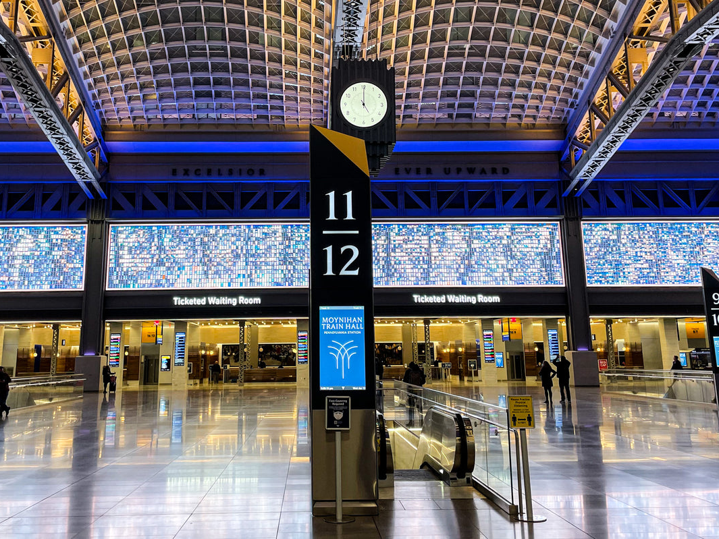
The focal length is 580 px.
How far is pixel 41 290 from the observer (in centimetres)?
3140

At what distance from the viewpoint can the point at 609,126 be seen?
27212 millimetres

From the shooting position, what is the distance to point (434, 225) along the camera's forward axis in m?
34.3

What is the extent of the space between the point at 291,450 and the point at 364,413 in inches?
171

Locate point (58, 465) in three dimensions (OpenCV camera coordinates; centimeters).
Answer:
(-477, 310, 893)

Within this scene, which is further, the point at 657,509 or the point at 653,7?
the point at 653,7

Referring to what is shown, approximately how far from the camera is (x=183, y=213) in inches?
1296

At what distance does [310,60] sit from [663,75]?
1512 cm

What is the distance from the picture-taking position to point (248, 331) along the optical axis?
121 ft

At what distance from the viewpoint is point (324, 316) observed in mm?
6843

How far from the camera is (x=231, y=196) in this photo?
3378 cm

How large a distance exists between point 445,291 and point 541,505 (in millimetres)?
27171

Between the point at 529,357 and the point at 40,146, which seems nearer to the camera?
the point at 40,146

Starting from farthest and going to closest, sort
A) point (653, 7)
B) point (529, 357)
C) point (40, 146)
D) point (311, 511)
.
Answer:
point (529, 357)
point (40, 146)
point (653, 7)
point (311, 511)

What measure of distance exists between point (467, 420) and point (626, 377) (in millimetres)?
21433

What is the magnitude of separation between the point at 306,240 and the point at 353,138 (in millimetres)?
26606

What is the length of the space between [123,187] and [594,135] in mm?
25747

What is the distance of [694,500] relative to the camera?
264 inches

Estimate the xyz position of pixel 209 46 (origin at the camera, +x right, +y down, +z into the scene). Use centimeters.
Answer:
(-720, -1068, 2747)

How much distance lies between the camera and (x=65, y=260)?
1252 inches

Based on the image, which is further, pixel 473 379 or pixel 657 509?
pixel 473 379

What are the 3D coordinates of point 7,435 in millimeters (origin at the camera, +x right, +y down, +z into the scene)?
(-7980, 3769, 12713)

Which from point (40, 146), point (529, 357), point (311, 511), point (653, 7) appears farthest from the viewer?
point (529, 357)
